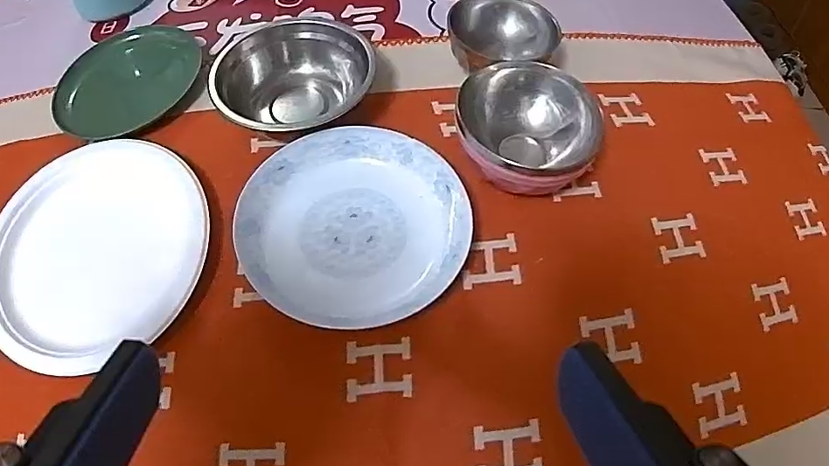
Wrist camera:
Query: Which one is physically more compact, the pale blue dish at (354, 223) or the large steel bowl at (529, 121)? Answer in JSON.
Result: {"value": "large steel bowl"}
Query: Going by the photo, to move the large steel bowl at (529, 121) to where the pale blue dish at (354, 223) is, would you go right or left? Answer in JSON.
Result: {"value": "left"}
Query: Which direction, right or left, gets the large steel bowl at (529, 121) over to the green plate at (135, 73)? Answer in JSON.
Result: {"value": "left"}
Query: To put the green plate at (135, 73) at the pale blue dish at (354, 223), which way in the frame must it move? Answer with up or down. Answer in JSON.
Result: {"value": "down"}
